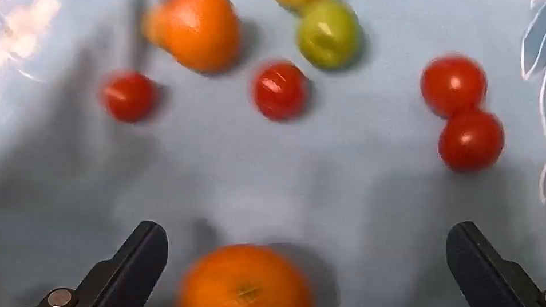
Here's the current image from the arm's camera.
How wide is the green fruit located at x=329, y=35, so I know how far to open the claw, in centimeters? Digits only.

3

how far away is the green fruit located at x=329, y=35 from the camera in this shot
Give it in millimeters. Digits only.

164

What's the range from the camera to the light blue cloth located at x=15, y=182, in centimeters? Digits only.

13

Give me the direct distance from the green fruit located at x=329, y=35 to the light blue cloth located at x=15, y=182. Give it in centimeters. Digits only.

17

